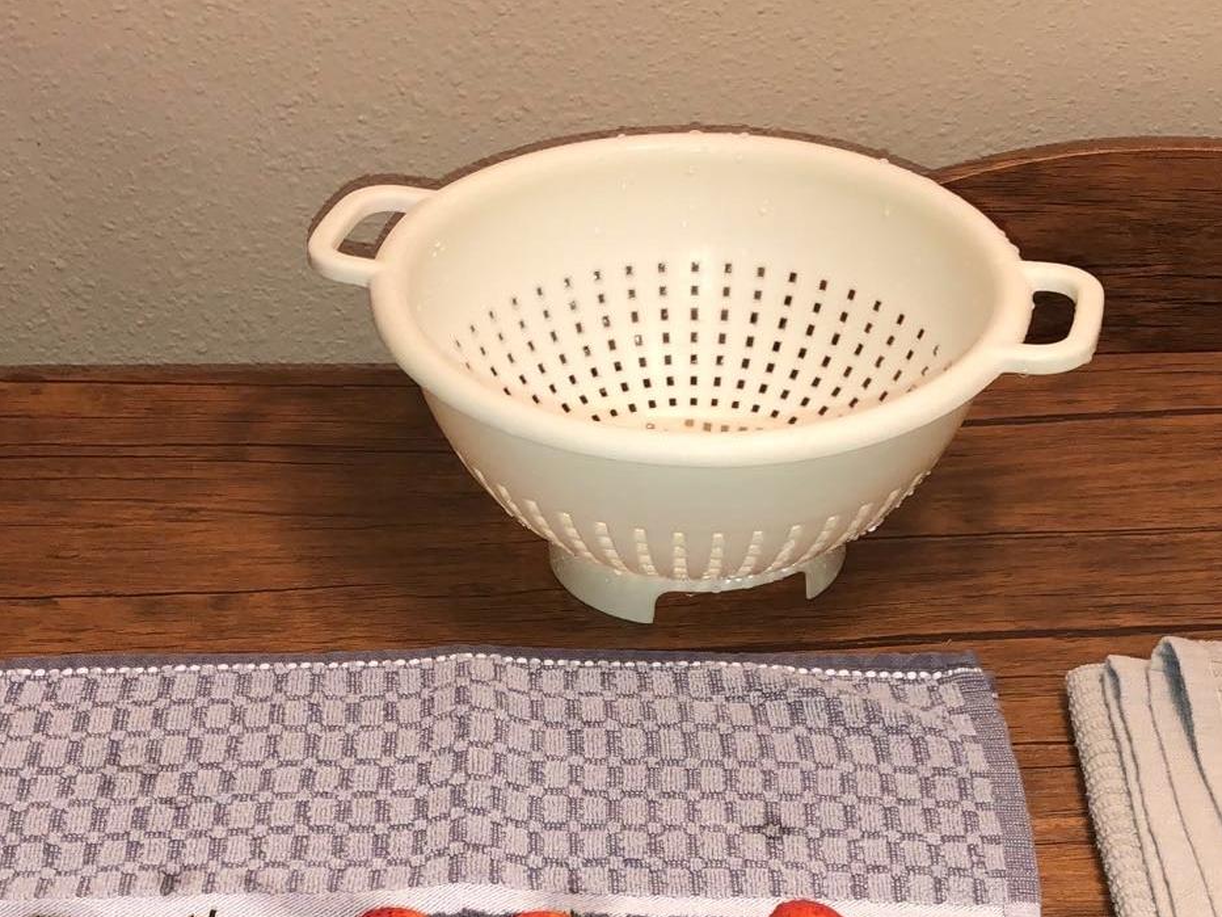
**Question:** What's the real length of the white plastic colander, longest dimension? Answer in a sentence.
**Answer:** A ruler laid along the white plastic colander would read about 31.5cm.

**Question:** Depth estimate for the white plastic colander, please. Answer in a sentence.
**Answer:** The depth of the white plastic colander is 115.3cm.

